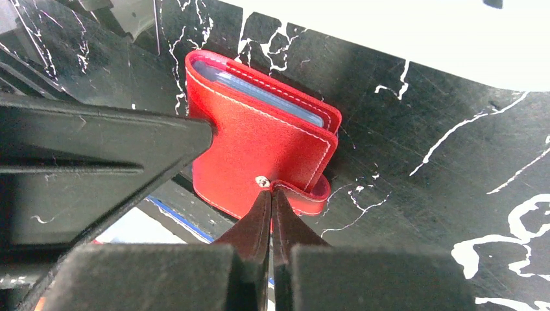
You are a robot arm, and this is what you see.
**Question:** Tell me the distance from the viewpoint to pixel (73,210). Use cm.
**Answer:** 11.0 cm.

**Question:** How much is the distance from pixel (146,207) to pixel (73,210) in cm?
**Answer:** 23.3 cm.

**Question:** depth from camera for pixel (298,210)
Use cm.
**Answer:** 15.6 cm.

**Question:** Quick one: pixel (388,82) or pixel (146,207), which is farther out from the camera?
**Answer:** Pixel (146,207).

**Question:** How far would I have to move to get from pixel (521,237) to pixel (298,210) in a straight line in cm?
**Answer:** 10.0 cm.

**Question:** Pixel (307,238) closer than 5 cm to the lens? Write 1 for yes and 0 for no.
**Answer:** 0

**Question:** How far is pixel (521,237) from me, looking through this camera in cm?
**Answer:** 12.0 cm.

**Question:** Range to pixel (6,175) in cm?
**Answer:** 9.7 cm.

